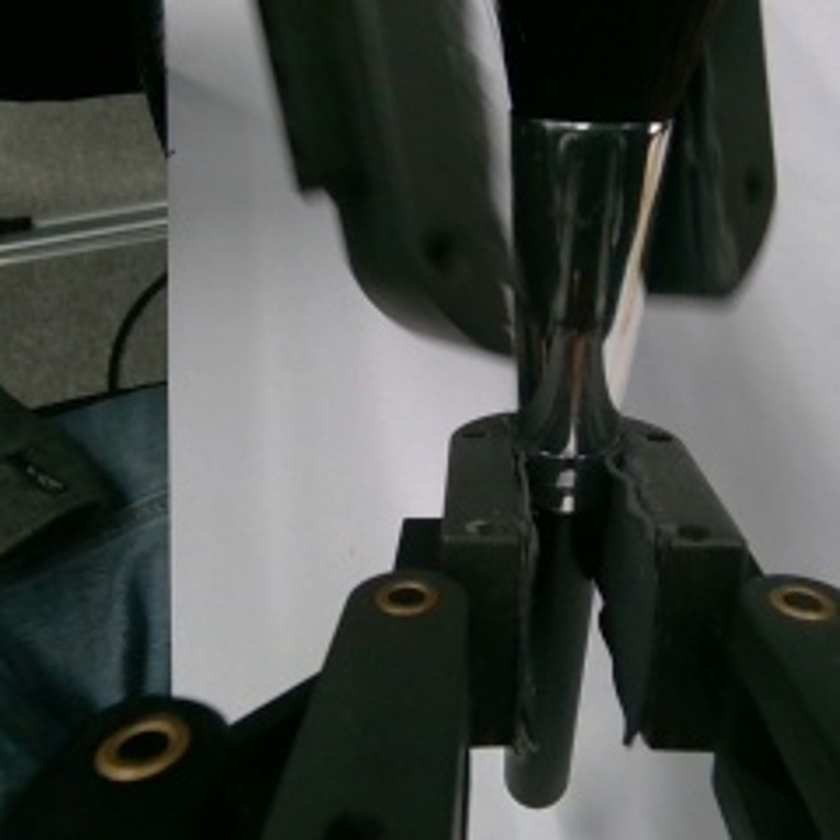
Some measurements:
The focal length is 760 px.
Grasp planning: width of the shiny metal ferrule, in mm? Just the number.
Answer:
13
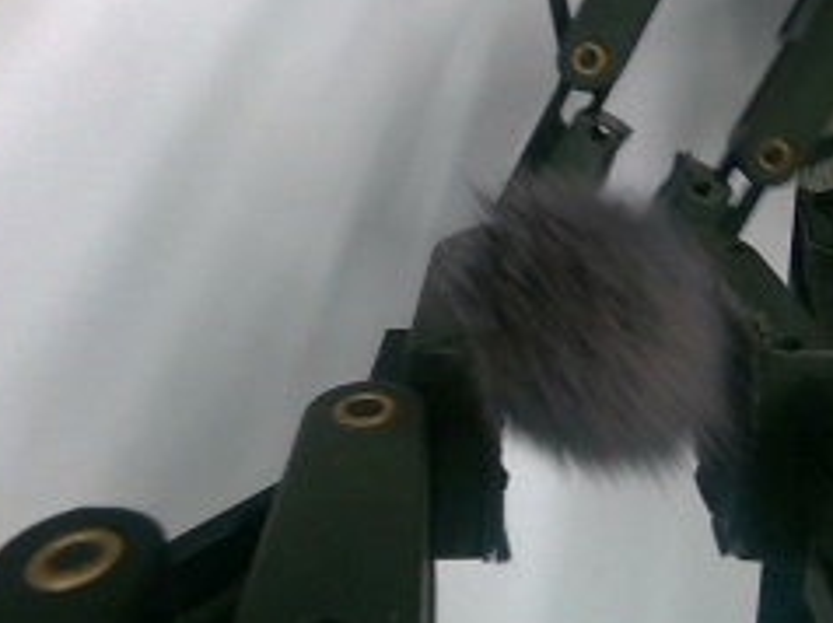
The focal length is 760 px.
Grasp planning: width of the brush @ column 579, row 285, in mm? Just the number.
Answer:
28
